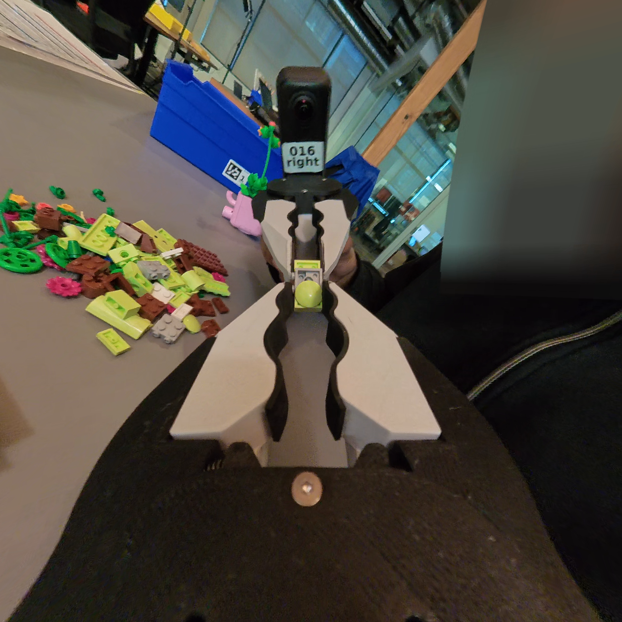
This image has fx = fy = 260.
camera range gap the grey table @ (x=84, y=141) over the spot at pixel (x=15, y=157): 3 inches
camera range gap the spot at pixel (x=385, y=252) over the spot at pixel (x=204, y=217): 153 inches
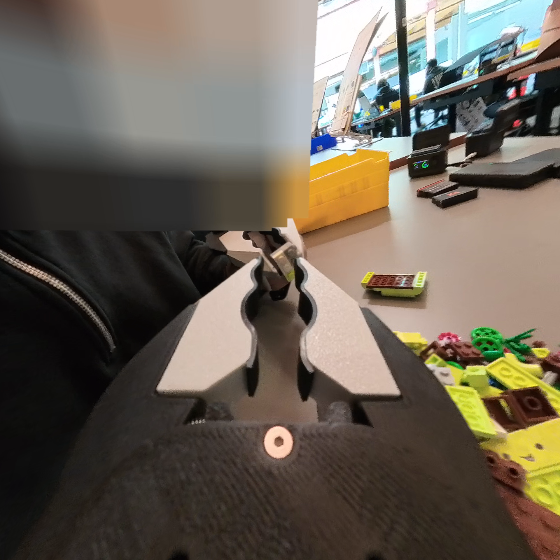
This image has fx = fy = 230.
camera range gap the spot at pixel (x=381, y=93) over the grey table @ (x=454, y=257): 146 inches
camera range gap the spot at pixel (x=21, y=289) over the spot at pixel (x=182, y=479): 4 inches
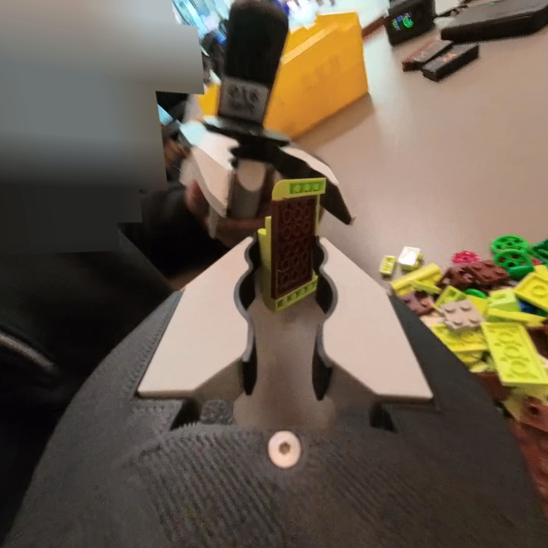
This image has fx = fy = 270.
camera range gap the spot at pixel (x=113, y=265) over the spot at pixel (x=41, y=451): 4 inches
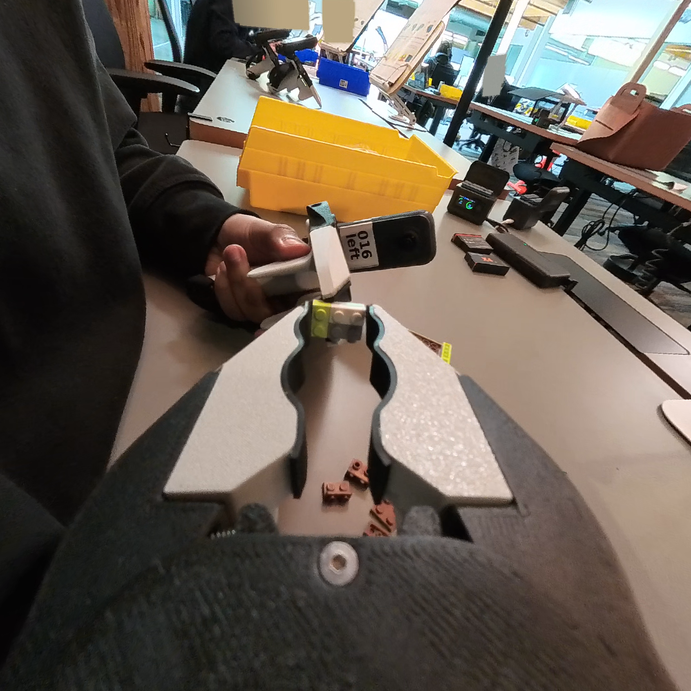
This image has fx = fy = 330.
camera range gap the spot at pixel (x=562, y=418) over the small grey-and-lime brick assembly @ (x=336, y=322): 6 inches
